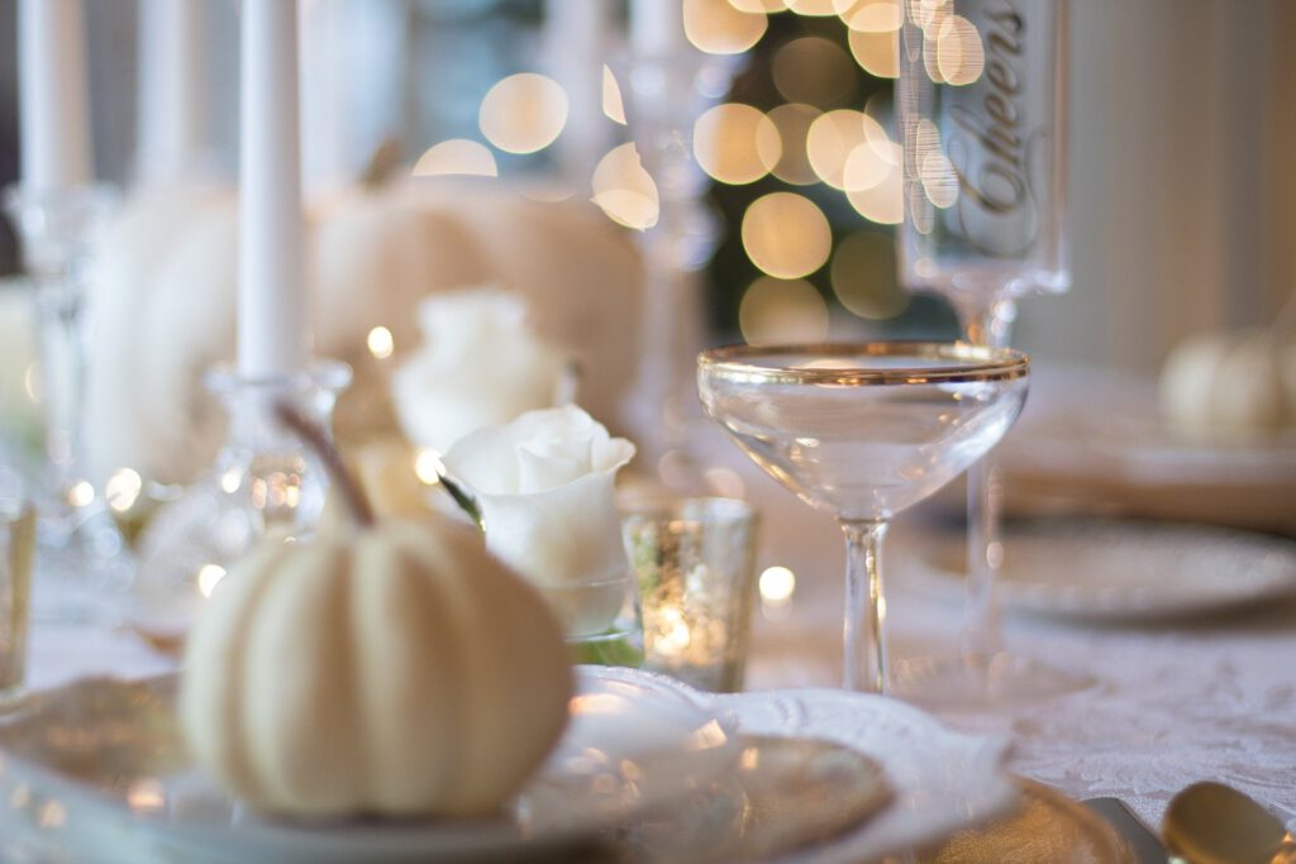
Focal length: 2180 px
<question>I need the length of the glass stem at (984, 501). In millimetres, please.</question>
<answer>Measured end to end, the glass stem at (984, 501) is approximately 133 millimeters.</answer>
<question>In the real world which is larger: the blurred white pumpkin in background at (349, 300) or the mercury glass votive holder at (694, 586)?</question>
<answer>Setting the blurred white pumpkin in background at (349, 300) against the mercury glass votive holder at (694, 586), the bigger one is the blurred white pumpkin in background.</answer>
<question>I'd like to know the width of the glass stem at (984, 501). In millimetres, please.</question>
<answer>A gripper closing on the glass stem at (984, 501) needs an opening of about 11 millimeters.</answer>
<question>Looking at the picture, what's the actual width of the coupe champagne glass at (863, 440)? In millimetres, please.</question>
<answer>The span of the coupe champagne glass at (863, 440) from edge to edge is 99 millimeters.</answer>
<question>I'd like the distance from the camera to the blurred white pumpkin in background at (349, 300). In millimetres, please.</question>
<answer>The depth of the blurred white pumpkin in background at (349, 300) is 1078 millimeters.</answer>
<question>Tell me the actual length of the glass candlestick holder at (672, 251). In millimetres, please.</question>
<answer>At its longest, the glass candlestick holder at (672, 251) measures roughly 204 millimeters.</answer>
